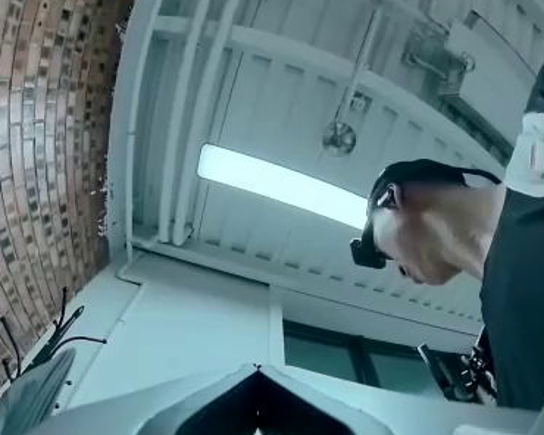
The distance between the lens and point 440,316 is 214cm.
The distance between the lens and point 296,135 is 163cm.
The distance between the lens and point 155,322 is 117cm.
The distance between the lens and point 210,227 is 188cm.
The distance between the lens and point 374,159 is 168cm.
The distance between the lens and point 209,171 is 127cm.
